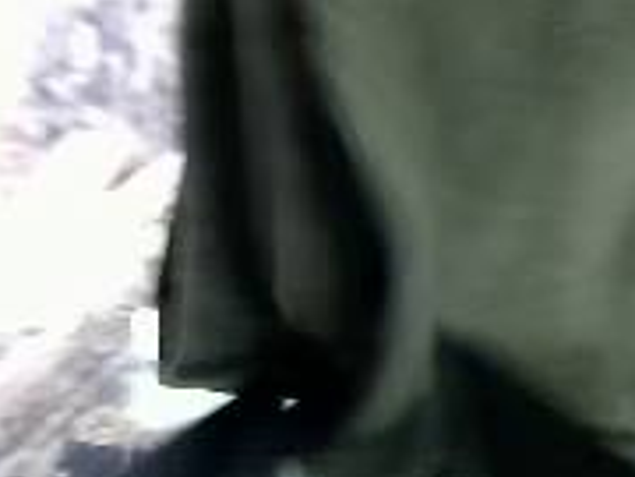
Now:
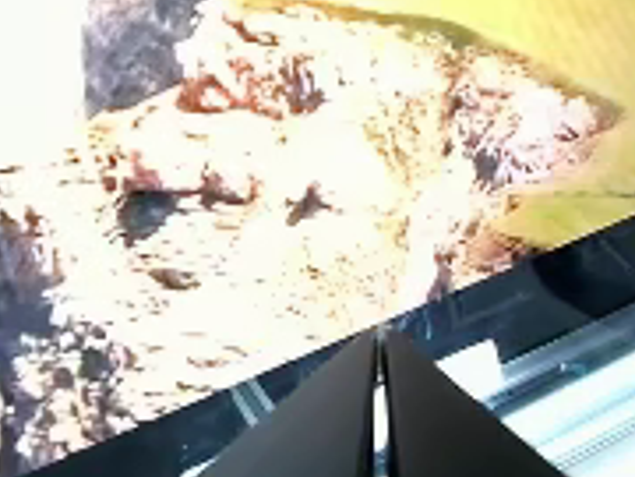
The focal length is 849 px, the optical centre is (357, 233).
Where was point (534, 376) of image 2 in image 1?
out of view
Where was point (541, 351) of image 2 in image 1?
out of view
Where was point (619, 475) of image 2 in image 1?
out of view
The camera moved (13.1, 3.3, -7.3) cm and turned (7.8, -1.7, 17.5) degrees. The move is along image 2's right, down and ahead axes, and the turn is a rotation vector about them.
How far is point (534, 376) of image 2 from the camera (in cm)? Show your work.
Same point in image 1: out of view, so can't triangulate
Depth: about 36.9 cm
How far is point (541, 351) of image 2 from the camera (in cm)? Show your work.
Same point in image 1: out of view, so can't triangulate
Depth: about 36.8 cm
